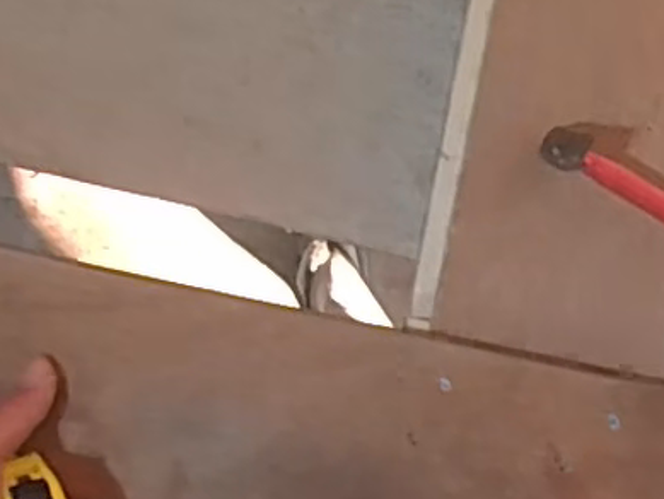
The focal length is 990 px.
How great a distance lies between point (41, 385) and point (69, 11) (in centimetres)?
24.0

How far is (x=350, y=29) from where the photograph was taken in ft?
1.853

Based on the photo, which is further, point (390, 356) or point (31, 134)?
point (31, 134)

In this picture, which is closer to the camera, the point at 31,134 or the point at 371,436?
the point at 371,436

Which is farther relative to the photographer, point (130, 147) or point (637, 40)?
point (130, 147)

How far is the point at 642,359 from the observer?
0.486m

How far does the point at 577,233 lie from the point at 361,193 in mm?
135

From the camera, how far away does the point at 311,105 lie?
57.0 centimetres

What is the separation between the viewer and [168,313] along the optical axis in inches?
19.48

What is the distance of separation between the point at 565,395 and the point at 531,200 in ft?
0.320

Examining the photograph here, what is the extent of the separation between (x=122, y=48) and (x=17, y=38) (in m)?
0.068

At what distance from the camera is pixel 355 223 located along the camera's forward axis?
0.566 meters

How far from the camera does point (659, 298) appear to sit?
48.1 cm

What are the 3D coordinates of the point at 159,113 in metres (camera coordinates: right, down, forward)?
(-0.102, -0.081, 0.598)

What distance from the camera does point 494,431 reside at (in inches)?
18.96

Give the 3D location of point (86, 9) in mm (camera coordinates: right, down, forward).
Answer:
(-147, -144, 606)

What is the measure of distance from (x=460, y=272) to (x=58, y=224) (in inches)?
47.79

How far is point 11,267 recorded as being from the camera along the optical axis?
503mm

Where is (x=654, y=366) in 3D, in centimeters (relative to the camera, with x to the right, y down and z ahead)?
(16.3, 5.9, 48.6)

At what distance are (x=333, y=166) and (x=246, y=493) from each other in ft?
0.621

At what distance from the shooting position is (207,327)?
491 millimetres
